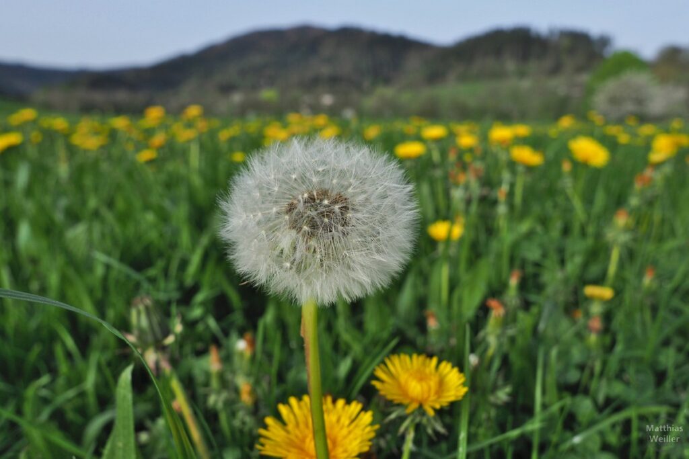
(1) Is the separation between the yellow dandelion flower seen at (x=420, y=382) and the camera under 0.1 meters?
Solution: no
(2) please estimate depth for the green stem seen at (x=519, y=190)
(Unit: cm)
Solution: around 63.2 centimeters
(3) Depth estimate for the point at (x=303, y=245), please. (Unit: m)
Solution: around 0.218 meters
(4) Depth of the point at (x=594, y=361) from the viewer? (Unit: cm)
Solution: around 38.3 centimeters
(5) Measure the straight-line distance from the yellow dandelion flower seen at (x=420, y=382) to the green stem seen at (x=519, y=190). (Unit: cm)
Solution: around 42.7 centimeters
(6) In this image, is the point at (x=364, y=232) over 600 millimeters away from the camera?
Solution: no
